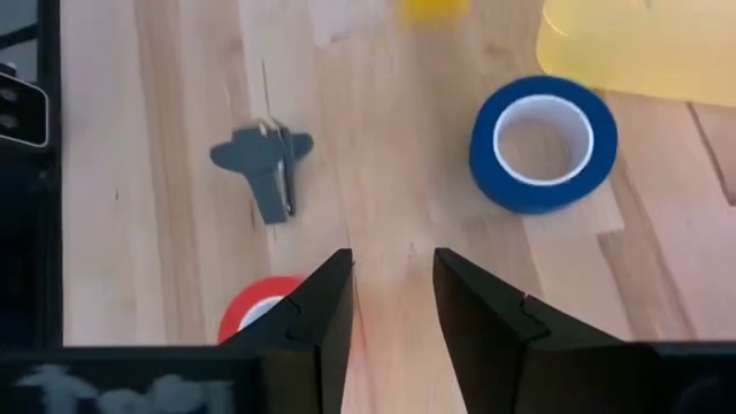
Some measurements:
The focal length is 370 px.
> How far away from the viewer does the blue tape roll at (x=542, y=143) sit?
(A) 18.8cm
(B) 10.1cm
(A) 18.8cm
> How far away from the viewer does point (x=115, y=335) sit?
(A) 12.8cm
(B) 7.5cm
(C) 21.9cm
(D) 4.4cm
(C) 21.9cm
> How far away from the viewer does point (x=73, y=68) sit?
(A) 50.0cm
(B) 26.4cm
(B) 26.4cm
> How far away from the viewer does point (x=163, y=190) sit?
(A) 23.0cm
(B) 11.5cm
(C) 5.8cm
(A) 23.0cm
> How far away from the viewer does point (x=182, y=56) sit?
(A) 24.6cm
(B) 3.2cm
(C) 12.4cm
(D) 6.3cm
(A) 24.6cm
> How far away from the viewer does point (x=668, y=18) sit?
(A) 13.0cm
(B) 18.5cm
(B) 18.5cm
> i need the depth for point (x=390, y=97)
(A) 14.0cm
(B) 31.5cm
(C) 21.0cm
(C) 21.0cm
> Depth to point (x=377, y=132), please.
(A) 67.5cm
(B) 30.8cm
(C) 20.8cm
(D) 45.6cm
(C) 20.8cm
